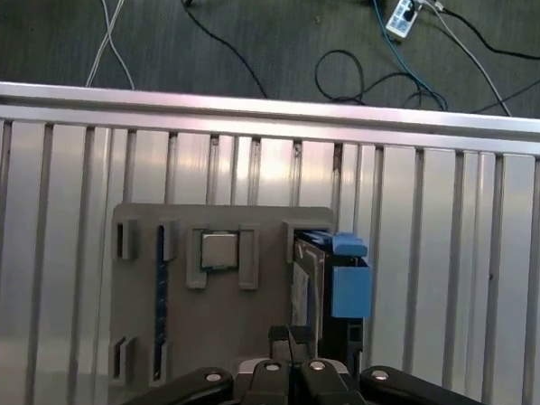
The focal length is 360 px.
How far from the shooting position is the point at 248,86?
3.922 feet

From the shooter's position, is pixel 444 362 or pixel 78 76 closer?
pixel 444 362

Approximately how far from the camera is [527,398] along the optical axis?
0.349m

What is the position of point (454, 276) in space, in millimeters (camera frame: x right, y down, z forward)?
(182, 72, 352)

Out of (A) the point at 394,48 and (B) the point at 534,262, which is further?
(A) the point at 394,48

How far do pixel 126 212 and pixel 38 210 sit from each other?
89 mm

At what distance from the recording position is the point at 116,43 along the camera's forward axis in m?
1.188

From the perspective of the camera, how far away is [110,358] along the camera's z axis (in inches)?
12.07

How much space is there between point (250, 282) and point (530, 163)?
0.299 metres

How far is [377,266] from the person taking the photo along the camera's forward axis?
1.140 feet

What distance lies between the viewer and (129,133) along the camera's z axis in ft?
1.139

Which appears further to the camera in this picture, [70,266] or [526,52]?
[526,52]

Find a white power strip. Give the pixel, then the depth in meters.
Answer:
[403, 11], 1.186 meters

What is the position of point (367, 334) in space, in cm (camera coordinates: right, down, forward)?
(9.5, 12.8, 34.6)

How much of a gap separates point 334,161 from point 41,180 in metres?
0.285

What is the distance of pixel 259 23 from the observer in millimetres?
1201

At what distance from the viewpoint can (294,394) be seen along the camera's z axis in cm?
11.1

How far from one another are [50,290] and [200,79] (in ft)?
3.242
